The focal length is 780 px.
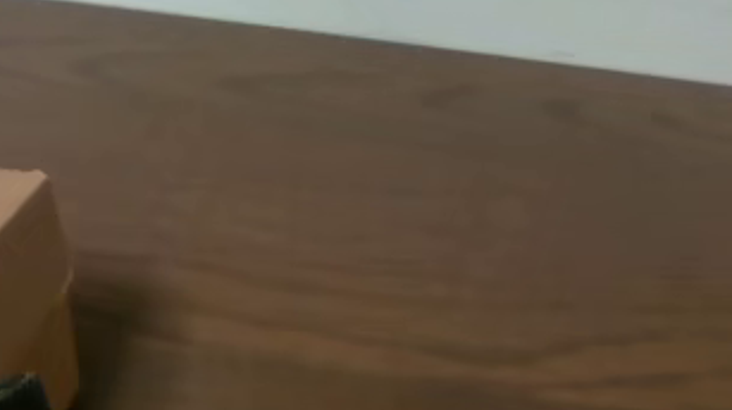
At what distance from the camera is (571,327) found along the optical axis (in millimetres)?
361

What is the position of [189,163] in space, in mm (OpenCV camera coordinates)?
(-100, -25, 448)

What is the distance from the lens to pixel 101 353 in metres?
0.328

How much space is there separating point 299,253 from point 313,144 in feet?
0.345

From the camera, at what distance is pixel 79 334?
0.336 meters

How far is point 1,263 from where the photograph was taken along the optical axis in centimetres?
23.0

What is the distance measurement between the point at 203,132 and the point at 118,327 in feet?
0.552

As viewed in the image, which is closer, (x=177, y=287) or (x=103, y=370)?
(x=103, y=370)

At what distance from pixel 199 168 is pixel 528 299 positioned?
199 millimetres

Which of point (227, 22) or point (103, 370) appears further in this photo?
point (227, 22)

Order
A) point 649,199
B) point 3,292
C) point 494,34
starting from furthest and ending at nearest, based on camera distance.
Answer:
1. point 494,34
2. point 649,199
3. point 3,292

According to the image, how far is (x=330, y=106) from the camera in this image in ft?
1.700

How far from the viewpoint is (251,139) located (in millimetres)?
476

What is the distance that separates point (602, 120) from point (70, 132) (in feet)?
1.144

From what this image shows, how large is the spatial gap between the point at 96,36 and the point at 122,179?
0.193 m

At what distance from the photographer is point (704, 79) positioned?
1.968 ft

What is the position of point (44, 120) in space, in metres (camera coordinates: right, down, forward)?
(-0.192, -0.052, 0.474)

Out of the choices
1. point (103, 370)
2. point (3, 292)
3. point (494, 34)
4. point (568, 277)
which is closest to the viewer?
point (3, 292)

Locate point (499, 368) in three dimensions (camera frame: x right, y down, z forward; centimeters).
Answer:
(5.8, 7.0, 33.7)

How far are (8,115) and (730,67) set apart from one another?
521 mm

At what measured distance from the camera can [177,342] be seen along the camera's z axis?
337 millimetres

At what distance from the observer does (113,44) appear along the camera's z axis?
22.36 inches

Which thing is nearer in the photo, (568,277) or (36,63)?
(568,277)
